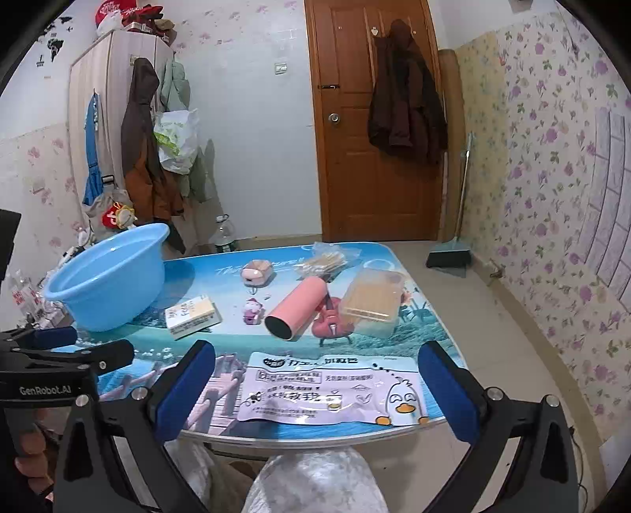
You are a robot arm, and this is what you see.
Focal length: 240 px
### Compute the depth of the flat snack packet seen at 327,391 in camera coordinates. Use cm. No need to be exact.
I'd estimate 18 cm.

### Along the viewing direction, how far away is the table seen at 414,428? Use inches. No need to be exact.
The camera is 6 in from the table seen at 414,428.

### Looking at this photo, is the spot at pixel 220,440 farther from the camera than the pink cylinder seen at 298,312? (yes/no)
no

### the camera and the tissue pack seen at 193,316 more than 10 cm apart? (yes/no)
yes

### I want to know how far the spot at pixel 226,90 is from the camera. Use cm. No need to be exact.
Roughly 124 cm from the viewpoint.

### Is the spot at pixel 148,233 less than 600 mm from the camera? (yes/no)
yes

